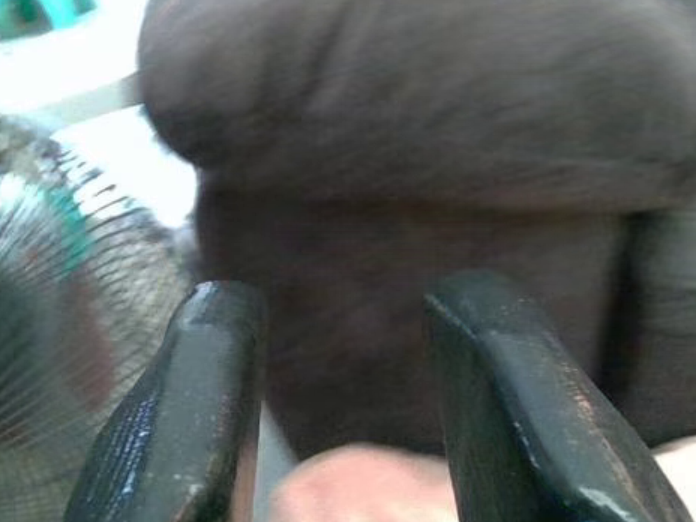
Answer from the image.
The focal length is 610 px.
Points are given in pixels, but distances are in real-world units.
Judging from the image, how far is pixel column 572, row 234 from pixel column 546, row 416?
Answer:
23.5 cm.
Checking: how far is pixel column 611, row 311 from my camera right now?
Answer:
33.3 cm.
depth check: pixel column 572, row 234 vs pixel column 341, row 459, which is farther
Answer:
Pixel column 341, row 459.
